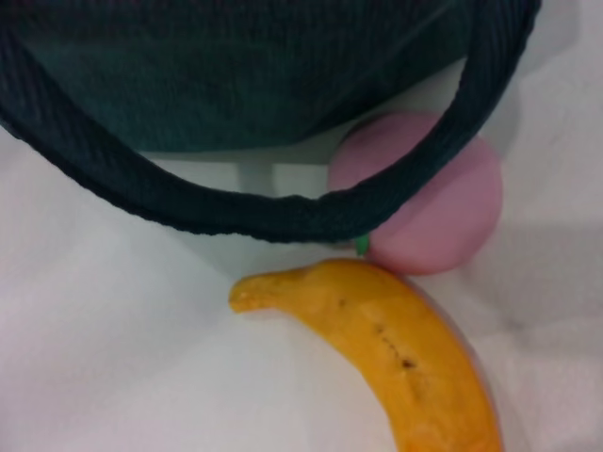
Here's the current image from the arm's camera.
Tell me the distance between the camera and the surface at column 131, row 418. Measure in millimeters. A rough figure will do. Write numbers in words.
Two hundred twenty millimetres.
In terms of depth, which comes first from the camera: the surface at column 375, row 194 or the surface at column 67, row 252?
The surface at column 375, row 194.
Camera distance of the surface at column 464, row 294? Measure in millimeters. A rough figure will do. Write numbers in words.
Two hundred twenty-four millimetres.
What's the distance to the surface at column 571, row 193 from the camera position? Measure in millimeters. A rough figure will do. Write numbers in words.
Two hundred thirty-four millimetres.
